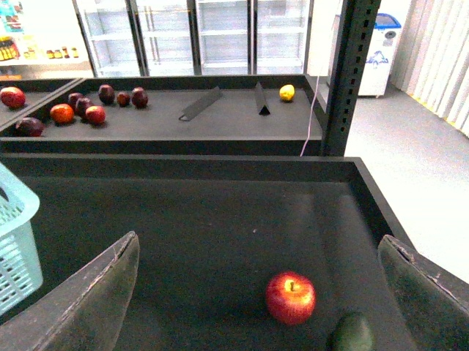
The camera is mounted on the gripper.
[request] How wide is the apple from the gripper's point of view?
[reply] 3.2 inches
